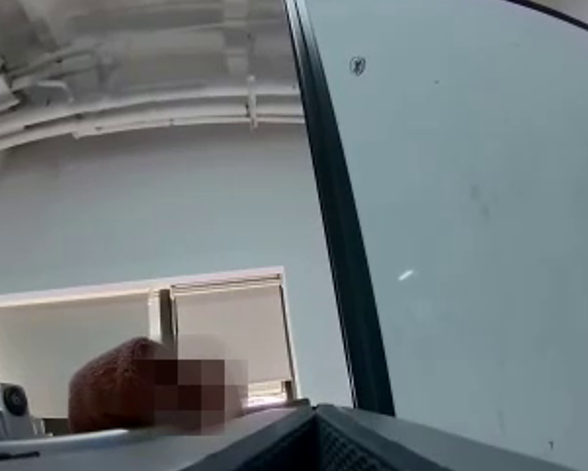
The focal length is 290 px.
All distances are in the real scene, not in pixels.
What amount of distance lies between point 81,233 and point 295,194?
147.7cm

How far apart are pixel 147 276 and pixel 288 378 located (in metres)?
1.086

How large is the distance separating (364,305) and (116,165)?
2.264 meters

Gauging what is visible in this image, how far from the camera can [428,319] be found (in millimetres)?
155

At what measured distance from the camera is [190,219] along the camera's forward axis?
1.876 meters

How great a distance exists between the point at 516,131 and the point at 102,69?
2281 mm

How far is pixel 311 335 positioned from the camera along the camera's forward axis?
173.4 centimetres

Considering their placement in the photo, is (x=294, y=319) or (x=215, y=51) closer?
(x=294, y=319)

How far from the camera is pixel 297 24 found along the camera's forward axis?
0.843 feet

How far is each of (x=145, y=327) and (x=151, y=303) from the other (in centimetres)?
15.6

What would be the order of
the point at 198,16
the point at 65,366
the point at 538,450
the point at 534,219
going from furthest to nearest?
1. the point at 198,16
2. the point at 65,366
3. the point at 534,219
4. the point at 538,450

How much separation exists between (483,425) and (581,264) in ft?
0.486

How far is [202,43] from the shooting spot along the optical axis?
6.702 ft

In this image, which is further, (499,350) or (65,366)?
(65,366)

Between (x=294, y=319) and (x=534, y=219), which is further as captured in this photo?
(x=294, y=319)

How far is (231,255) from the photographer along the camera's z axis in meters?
1.837

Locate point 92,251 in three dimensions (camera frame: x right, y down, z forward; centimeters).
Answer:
(-131.5, 8.0, 174.0)

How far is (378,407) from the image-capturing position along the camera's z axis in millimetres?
140

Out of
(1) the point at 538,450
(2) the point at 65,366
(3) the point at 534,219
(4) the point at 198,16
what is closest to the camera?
(1) the point at 538,450

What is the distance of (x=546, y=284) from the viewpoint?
163mm

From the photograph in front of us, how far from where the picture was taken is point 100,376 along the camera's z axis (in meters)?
0.100

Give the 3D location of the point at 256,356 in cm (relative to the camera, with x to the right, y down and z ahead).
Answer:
(-23.8, 75.0, 173.4)

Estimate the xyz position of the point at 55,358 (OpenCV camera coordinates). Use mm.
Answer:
(-1620, 784, 1594)
